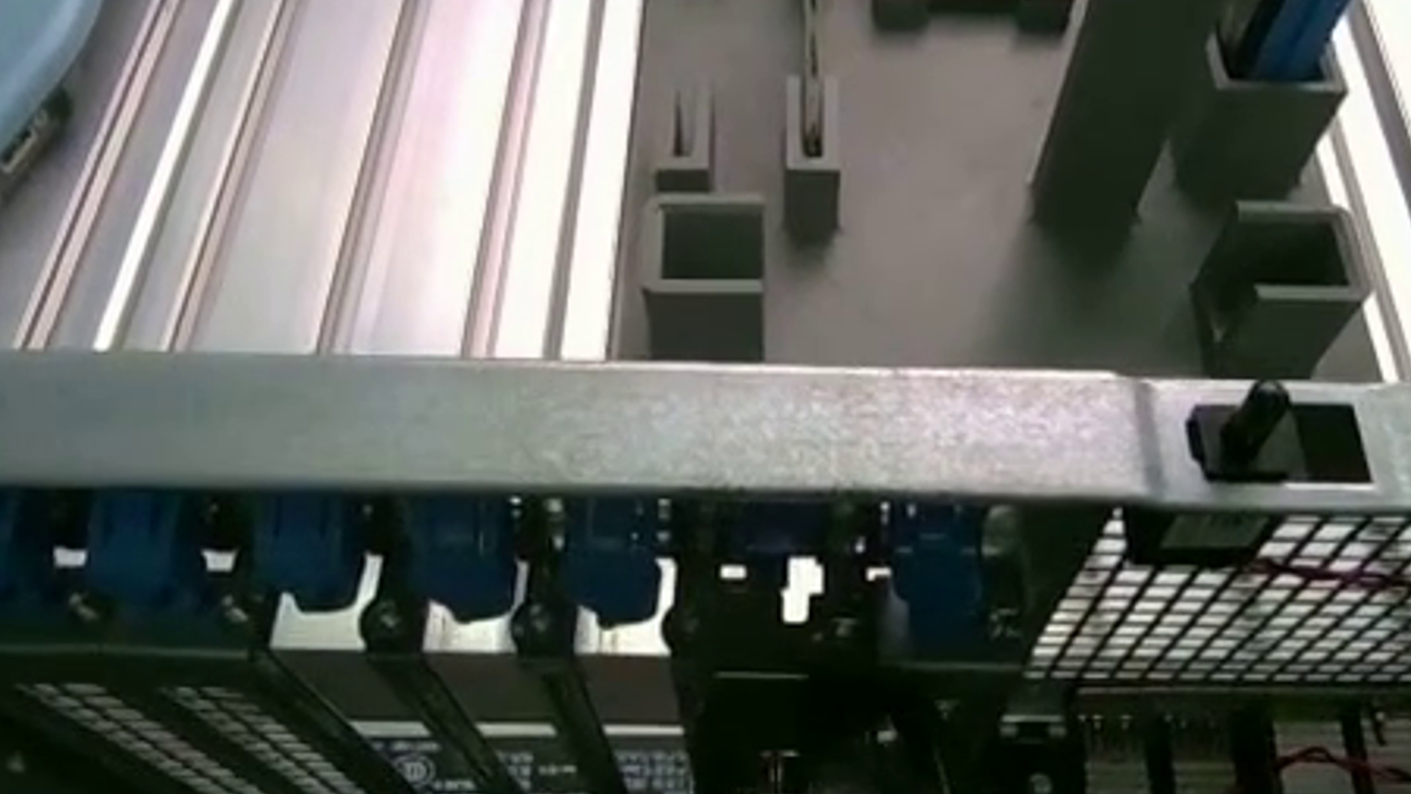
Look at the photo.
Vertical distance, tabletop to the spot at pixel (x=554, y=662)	125 millimeters
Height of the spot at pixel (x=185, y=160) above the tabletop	0 millimeters
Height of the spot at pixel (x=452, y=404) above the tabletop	170 millimeters
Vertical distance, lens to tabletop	290 millimeters
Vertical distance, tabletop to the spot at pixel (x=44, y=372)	170 millimeters
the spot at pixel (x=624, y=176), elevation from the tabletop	0 millimeters
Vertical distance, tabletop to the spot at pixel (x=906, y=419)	171 millimeters
